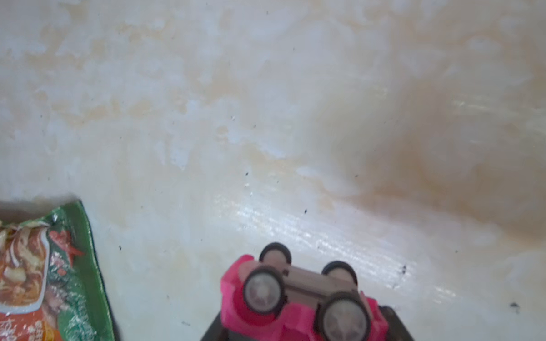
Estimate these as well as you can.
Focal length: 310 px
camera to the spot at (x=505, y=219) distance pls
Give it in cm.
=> roughly 12 centimeters
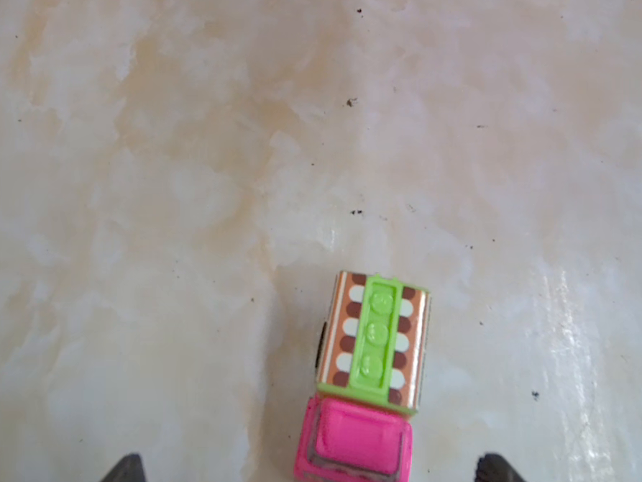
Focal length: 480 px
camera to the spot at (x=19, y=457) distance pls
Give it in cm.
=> roughly 14 centimeters
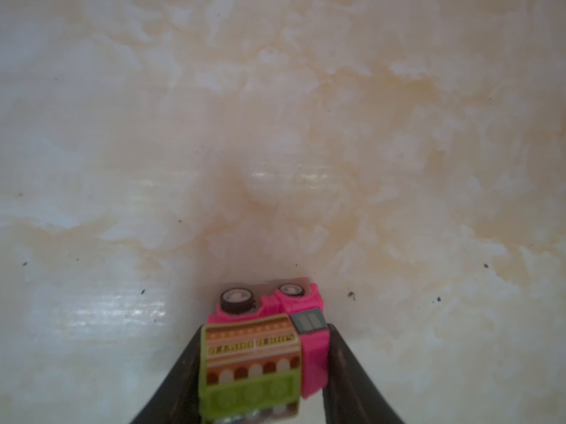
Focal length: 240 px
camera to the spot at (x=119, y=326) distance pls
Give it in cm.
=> roughly 9 centimeters
